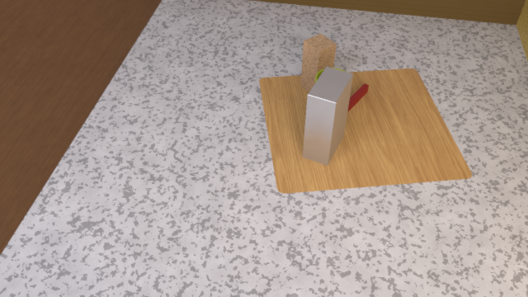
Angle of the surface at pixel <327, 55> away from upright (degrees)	0 degrees
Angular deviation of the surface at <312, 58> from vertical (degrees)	0 degrees
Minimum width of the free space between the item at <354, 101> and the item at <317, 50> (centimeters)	7 centimeters
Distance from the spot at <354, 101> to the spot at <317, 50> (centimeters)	17 centimeters
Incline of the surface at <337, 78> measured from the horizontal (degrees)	0 degrees
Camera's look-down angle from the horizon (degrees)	45 degrees
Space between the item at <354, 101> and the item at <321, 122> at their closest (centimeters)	9 centimeters
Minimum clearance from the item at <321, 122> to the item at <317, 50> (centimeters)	12 centimeters
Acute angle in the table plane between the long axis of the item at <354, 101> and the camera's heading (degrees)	37 degrees
